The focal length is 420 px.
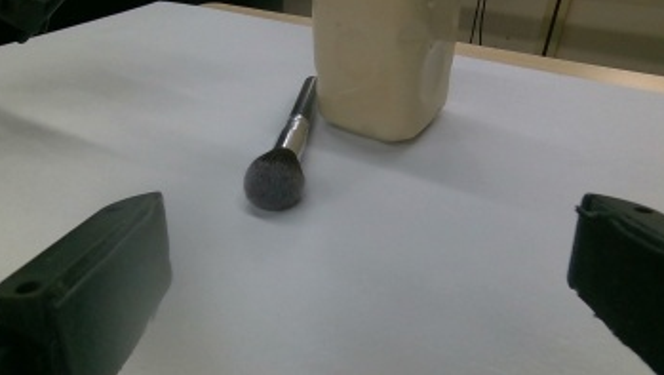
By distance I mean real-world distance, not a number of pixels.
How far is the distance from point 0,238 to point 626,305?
282 mm

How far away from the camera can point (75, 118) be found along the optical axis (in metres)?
0.339

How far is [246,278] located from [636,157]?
261mm

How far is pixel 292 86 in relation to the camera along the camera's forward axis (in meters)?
0.376

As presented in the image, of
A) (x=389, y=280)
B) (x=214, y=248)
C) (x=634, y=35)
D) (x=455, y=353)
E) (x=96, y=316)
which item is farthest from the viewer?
(x=634, y=35)

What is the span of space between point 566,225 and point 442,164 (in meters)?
0.081

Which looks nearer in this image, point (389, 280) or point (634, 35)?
point (389, 280)

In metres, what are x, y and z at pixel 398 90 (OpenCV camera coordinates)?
(0.042, -0.061, 0.260)

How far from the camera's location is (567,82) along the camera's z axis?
367 millimetres

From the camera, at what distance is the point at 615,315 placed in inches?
2.94

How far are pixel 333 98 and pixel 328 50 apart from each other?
0.034m

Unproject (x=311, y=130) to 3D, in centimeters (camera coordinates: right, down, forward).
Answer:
(-1.6, -4.3, 31.1)

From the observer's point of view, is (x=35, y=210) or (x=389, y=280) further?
(x=35, y=210)

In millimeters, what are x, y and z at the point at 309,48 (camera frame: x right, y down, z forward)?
(-25, -154, 454)

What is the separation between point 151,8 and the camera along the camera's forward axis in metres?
0.615

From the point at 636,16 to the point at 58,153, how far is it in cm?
148.5

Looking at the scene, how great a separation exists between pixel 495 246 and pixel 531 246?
1.8cm

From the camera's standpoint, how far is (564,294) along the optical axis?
189 mm

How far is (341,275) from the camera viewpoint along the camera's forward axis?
0.660ft

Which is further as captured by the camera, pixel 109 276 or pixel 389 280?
pixel 389 280

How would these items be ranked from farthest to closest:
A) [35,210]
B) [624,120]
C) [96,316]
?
[624,120], [35,210], [96,316]

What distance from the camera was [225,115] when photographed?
33.5cm

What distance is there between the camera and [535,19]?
52.37 inches
